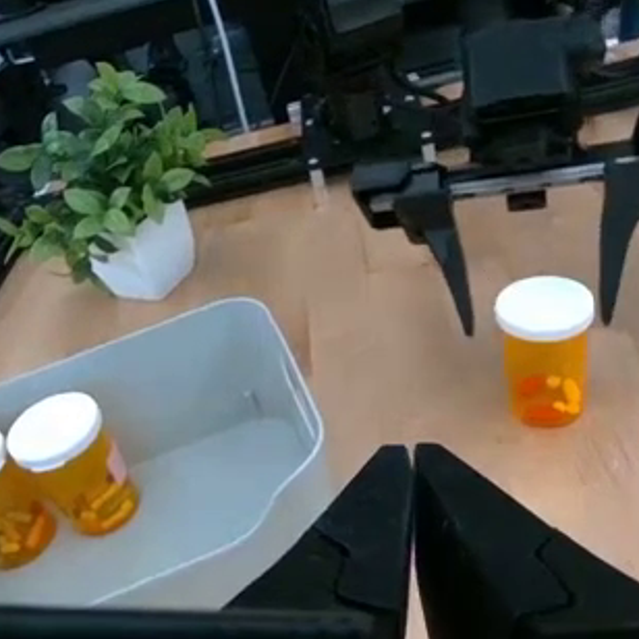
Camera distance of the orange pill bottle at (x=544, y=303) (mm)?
Around 322 mm.
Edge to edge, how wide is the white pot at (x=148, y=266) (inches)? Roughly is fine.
I'd put it at 3 in.
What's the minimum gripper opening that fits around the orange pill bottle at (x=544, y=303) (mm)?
Something like 37 mm.
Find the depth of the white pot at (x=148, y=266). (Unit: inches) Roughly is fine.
Roughly 19 in from the viewpoint.
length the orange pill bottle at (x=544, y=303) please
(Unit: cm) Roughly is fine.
around 8 cm
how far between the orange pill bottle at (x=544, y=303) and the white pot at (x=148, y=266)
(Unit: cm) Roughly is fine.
About 30 cm, straight-line.
